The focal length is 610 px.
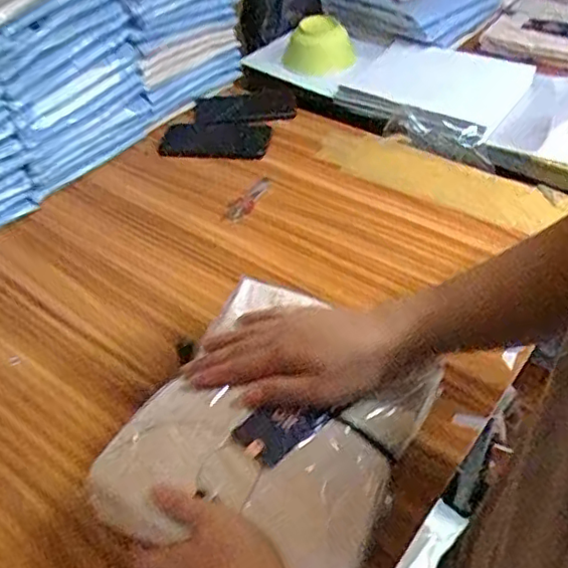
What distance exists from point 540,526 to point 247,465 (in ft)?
0.743

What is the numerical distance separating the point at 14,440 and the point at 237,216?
15.50 inches

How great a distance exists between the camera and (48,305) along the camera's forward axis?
71.8 cm

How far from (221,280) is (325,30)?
1.918 feet

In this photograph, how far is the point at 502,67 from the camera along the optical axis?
111.0 centimetres

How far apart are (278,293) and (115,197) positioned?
1.221 ft

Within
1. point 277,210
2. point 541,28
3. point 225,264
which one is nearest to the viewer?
point 225,264

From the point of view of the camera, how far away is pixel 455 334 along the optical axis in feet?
1.685

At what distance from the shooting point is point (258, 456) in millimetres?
476

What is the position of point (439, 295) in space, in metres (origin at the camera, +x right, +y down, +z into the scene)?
(0.131, 0.009, 0.512)

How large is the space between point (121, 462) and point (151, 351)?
0.205 meters

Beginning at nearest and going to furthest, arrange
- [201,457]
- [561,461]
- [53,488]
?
1. [561,461]
2. [201,457]
3. [53,488]

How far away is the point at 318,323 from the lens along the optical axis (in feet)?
1.758

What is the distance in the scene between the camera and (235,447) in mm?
485

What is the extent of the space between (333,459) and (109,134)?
65.7 cm

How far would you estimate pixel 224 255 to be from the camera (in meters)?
0.775

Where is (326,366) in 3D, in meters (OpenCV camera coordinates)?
(0.035, 0.068, 0.504)

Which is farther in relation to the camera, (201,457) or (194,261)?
(194,261)

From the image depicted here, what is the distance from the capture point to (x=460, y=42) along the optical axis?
1.101 m

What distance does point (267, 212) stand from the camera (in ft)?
2.749

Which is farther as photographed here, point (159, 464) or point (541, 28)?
point (541, 28)

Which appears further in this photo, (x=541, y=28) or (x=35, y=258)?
(x=541, y=28)

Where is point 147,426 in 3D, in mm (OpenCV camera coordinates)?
(-114, 119, 508)
